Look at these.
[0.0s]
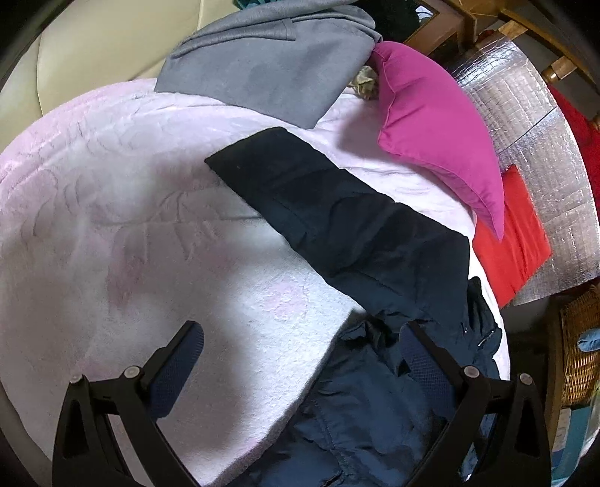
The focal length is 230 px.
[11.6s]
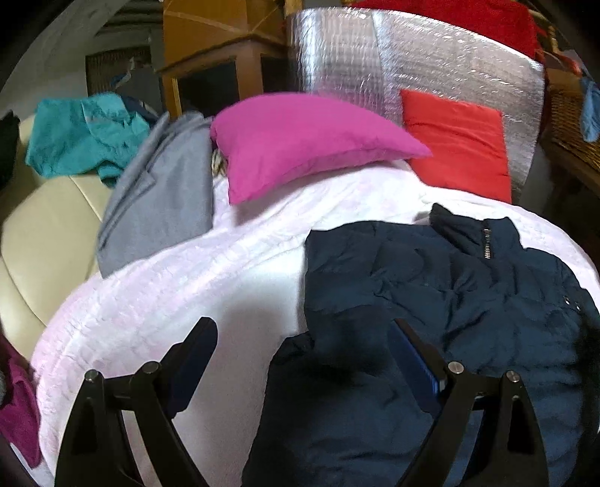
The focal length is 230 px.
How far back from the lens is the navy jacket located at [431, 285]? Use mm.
Approx. 203 millimetres.
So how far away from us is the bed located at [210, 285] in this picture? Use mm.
Approx. 294 millimetres.
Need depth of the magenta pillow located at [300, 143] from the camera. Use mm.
Approx. 325 millimetres.
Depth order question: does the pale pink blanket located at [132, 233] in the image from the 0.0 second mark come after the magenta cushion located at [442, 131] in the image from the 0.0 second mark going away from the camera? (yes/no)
No.
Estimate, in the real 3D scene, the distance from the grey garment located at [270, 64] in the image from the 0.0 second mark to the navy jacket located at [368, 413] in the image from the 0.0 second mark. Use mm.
Approx. 419 millimetres.
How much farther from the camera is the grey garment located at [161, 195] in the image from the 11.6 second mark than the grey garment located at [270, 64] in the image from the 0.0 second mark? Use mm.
158 millimetres.
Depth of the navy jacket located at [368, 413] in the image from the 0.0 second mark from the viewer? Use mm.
Approx. 163 millimetres.
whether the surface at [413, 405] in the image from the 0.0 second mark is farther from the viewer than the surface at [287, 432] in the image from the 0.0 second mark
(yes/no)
Yes.
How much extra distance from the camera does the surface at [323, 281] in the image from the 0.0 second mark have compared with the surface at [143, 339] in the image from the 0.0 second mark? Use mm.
Approx. 89 millimetres.
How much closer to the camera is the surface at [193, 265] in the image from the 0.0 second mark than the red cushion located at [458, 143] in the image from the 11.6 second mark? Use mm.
367 millimetres.
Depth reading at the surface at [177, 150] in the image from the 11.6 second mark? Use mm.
Approx. 426 millimetres.
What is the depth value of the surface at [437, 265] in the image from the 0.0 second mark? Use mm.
Approx. 192 millimetres.
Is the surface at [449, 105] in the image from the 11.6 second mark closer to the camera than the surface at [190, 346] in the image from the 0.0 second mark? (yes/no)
No.
